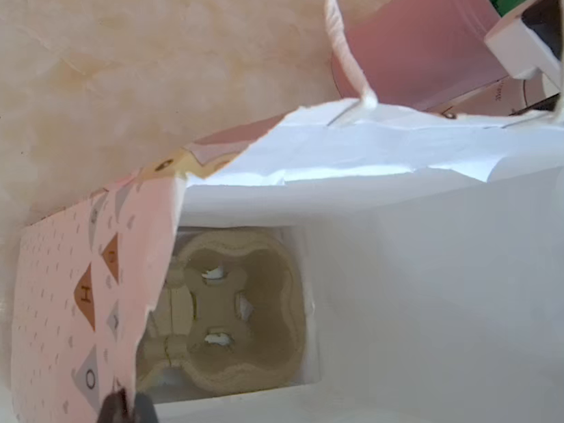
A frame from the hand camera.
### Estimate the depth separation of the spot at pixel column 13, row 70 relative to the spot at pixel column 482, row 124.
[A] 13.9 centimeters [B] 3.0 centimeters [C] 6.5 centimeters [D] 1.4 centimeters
A

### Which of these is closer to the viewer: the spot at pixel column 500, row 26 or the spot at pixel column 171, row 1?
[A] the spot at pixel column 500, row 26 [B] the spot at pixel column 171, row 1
A

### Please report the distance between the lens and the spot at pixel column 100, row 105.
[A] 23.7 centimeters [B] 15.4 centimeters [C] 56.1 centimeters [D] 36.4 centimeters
D

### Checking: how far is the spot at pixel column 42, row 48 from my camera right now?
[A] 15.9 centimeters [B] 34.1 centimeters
B

